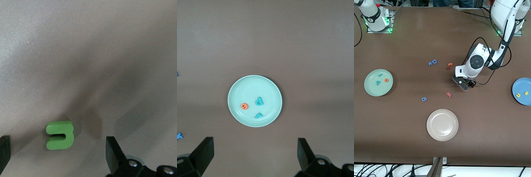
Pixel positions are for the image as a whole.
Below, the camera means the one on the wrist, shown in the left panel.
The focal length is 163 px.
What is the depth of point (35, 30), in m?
0.14
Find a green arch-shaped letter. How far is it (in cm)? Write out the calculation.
Location: (59, 135)
Endpoints: (59, 121), (60, 149)
Size in pixels = √((60 − 59)² + (149 − 121)²) = 28 px
Actual size ≈ 2.5 cm
Depth = focal length × actual size ÷ size in pixels = 163 × 2.5 ÷ 28 = 14.6 cm
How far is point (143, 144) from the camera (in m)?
0.16
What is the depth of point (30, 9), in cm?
13.3
